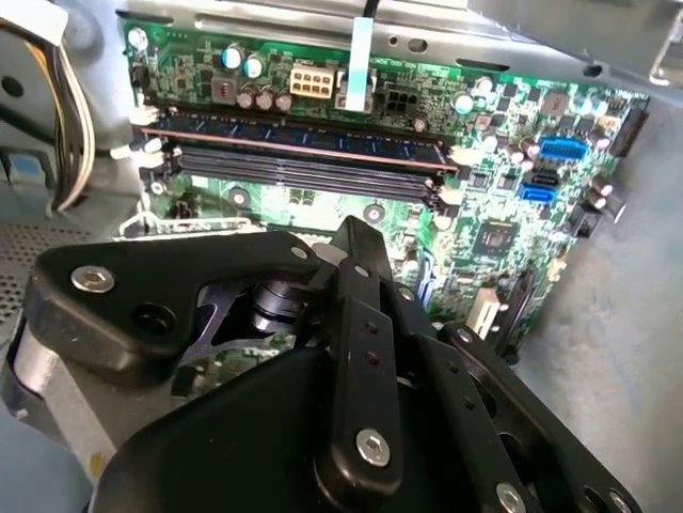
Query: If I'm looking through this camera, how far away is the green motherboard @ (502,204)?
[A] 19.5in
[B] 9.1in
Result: B
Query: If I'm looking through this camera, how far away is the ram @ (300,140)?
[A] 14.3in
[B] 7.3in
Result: B
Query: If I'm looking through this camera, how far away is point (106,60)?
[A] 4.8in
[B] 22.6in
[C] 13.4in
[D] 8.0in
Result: D
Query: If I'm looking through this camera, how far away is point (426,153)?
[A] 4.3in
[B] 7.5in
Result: B
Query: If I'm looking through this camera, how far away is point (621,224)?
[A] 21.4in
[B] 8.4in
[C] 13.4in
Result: B
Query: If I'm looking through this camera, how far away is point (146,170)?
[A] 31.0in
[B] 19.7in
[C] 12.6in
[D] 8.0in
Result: D
